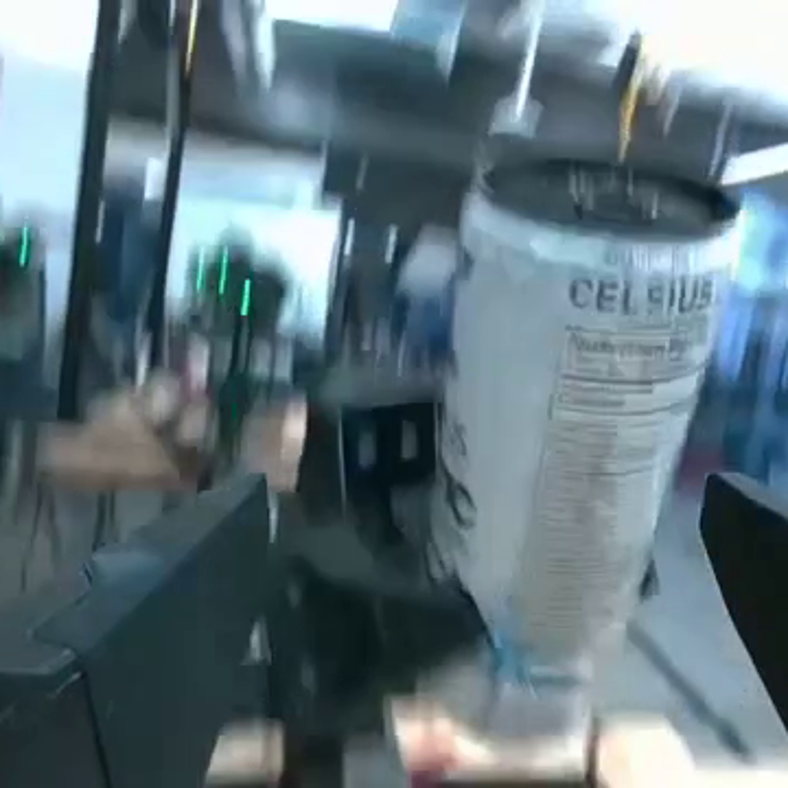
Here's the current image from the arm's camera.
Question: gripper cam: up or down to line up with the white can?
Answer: up

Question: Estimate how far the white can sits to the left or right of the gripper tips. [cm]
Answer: right by 2.1 cm

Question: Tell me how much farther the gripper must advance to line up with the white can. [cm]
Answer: 4.4 cm

